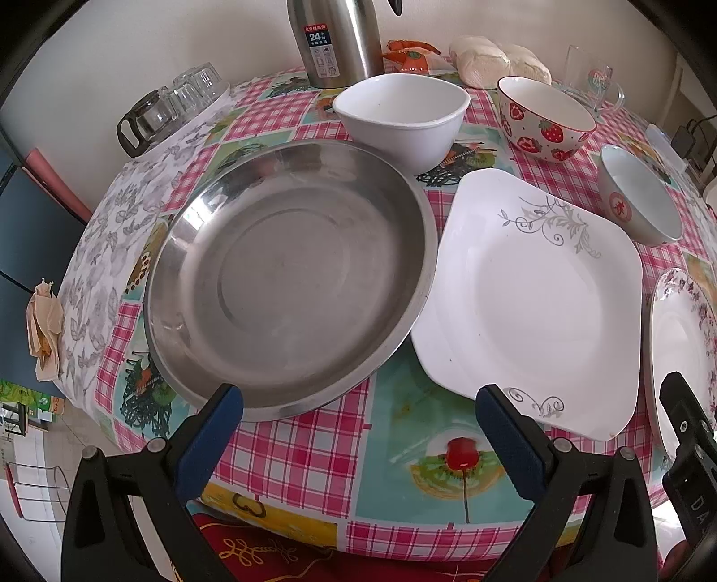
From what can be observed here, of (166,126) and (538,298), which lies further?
(166,126)

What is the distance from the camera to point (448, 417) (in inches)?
5.79

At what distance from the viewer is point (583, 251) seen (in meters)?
0.16

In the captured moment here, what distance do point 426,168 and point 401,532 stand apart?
27.5 cm

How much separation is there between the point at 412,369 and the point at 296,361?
7.5cm

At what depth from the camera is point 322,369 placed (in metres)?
0.17

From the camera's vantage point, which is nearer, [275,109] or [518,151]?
[518,151]

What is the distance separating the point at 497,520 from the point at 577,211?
22.9 cm

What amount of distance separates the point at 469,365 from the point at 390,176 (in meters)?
0.14

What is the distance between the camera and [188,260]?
0.22 m

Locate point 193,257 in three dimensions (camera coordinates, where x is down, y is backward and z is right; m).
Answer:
(-0.047, -0.220, -0.152)

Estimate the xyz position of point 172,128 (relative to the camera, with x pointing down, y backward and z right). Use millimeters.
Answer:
(-367, -376, -379)

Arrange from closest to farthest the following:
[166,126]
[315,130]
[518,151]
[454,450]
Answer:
[454,450]
[518,151]
[315,130]
[166,126]

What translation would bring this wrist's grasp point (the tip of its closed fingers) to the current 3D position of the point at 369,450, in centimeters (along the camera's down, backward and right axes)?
(4.9, -1.6, 0.7)

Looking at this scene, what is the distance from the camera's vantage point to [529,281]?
16.4 cm

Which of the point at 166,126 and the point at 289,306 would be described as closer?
the point at 289,306

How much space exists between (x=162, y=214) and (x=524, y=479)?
1.338 feet

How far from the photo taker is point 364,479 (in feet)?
0.46

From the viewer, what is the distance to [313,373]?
0.557ft

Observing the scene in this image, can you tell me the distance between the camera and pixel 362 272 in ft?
0.63

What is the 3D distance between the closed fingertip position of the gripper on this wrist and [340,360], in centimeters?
4.1

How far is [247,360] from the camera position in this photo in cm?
18.1

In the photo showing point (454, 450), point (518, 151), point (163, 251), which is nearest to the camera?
point (454, 450)

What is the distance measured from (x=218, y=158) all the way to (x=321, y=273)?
254 millimetres

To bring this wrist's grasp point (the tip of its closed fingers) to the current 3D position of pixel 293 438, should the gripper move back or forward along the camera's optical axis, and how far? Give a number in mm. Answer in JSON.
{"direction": "forward", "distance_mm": 24}

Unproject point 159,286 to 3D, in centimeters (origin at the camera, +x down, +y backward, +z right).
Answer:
(-1.9, -19.2, -17.0)

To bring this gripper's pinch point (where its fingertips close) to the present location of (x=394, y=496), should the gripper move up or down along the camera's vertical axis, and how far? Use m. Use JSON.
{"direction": "down", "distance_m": 0.075}
